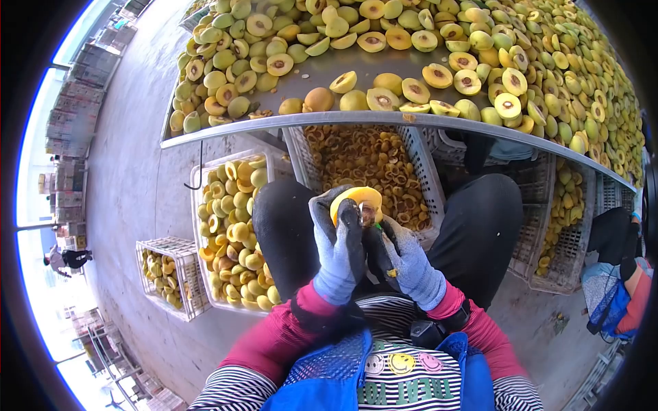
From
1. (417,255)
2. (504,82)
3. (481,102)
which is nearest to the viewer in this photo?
(417,255)

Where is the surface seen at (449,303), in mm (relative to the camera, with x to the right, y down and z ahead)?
(150, 126, 238)

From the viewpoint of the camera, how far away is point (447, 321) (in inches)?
9.41

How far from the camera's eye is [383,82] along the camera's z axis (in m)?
0.343

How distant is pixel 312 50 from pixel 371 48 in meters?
0.129

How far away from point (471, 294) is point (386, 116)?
335mm

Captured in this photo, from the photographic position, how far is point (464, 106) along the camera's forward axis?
312 mm

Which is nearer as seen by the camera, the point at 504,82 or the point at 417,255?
the point at 417,255

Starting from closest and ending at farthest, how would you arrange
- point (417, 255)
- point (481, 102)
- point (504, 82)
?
point (417, 255)
point (504, 82)
point (481, 102)

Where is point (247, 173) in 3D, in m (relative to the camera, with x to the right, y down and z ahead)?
(-0.282, -0.117, 0.599)

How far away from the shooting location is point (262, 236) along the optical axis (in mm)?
358

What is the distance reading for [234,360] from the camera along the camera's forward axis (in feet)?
0.714

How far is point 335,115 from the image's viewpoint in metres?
0.339

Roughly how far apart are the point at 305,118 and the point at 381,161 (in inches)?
15.54

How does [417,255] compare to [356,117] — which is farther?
[356,117]

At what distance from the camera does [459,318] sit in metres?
0.233

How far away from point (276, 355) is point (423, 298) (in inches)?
9.14

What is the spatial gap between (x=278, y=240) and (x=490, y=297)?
408mm

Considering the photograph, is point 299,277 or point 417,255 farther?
point 299,277

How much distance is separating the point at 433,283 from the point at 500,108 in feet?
1.157

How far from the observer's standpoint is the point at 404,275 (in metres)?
0.232

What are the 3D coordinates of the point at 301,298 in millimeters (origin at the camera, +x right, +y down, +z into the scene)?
(-49, 117, 262)

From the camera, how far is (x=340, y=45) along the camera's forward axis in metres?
0.360
